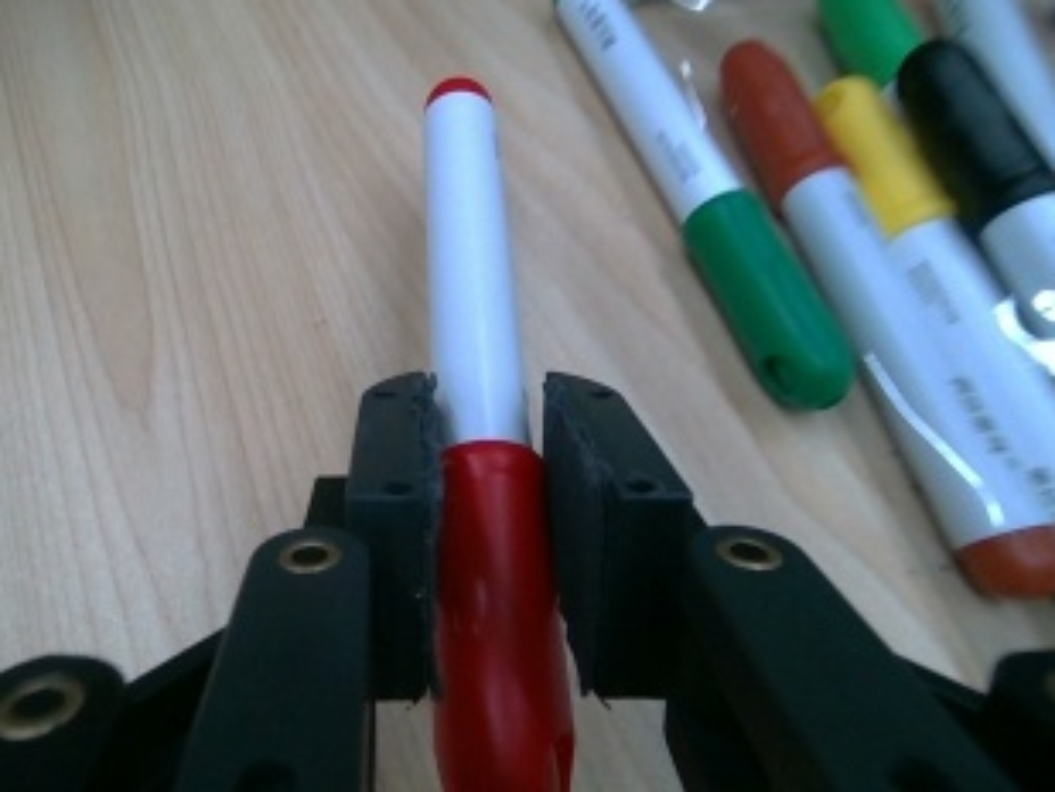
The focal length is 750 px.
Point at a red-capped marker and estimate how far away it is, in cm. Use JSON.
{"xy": [937, 390], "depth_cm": 13.4}
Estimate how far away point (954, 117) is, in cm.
15.2
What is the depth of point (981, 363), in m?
0.14
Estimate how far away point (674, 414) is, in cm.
14.5
